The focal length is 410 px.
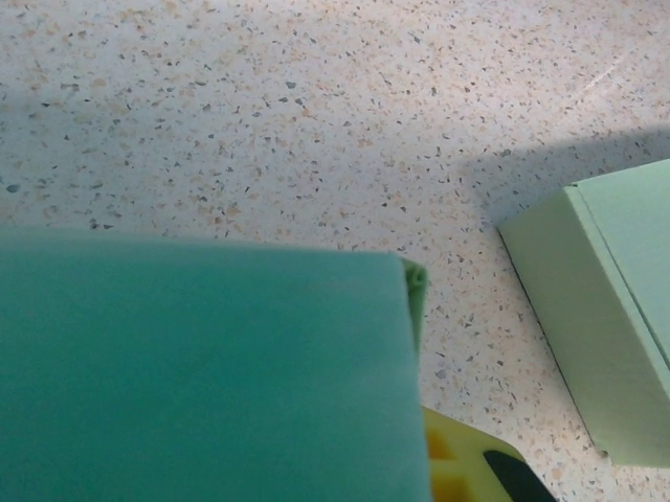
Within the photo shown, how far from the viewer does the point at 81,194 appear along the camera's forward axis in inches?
5.45

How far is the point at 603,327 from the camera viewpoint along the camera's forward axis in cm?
14.6

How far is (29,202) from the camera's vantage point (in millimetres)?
133

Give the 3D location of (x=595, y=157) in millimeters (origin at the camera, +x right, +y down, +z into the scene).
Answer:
(140, -53, 220)

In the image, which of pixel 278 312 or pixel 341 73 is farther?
pixel 341 73

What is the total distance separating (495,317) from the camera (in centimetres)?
17.0

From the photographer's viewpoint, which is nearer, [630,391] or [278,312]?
[278,312]

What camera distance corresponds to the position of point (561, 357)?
0.552ft

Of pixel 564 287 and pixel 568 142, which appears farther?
pixel 568 142

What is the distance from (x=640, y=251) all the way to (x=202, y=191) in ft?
0.529

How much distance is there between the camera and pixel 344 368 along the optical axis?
66mm

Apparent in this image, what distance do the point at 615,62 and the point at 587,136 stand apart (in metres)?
0.072

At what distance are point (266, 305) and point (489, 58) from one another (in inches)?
8.42

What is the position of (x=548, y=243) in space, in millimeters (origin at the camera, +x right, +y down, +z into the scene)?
(83, -5, 159)

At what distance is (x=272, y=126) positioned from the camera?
16.8 cm

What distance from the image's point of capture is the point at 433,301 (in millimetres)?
164

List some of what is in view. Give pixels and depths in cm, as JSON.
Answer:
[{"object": "raised green panel", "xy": [198, 377], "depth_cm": 6.0}, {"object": "box", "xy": [608, 315], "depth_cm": 14.3}]

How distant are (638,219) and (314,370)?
0.492 feet
